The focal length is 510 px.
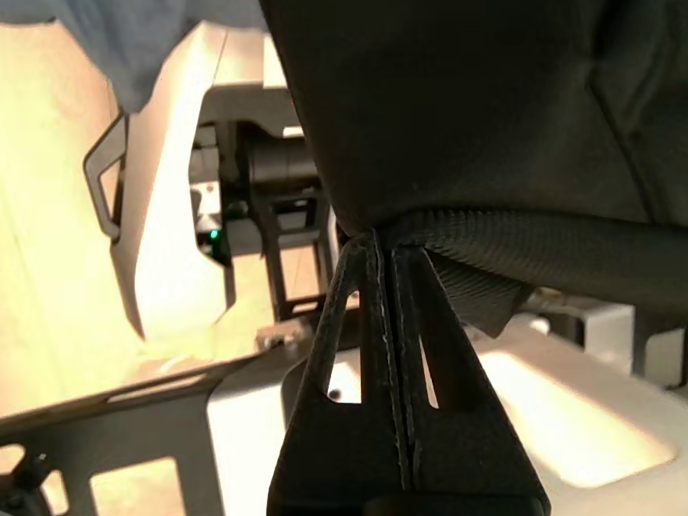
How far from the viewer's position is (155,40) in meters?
0.300

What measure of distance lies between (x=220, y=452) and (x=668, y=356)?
0.387 meters

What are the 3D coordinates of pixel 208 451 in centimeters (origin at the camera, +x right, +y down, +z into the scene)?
(-9.2, 13.2, 34.2)

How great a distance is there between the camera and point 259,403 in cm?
34.5

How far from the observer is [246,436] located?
13.68 inches

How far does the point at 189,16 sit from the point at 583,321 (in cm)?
35.3

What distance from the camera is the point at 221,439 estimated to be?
34.2 centimetres

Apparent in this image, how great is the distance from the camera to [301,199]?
852 mm

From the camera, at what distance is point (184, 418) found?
332 mm

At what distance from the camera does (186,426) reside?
0.333 metres

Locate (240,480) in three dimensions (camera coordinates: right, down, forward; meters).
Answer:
(-0.074, 0.157, 0.353)

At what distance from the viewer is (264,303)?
3.184 feet
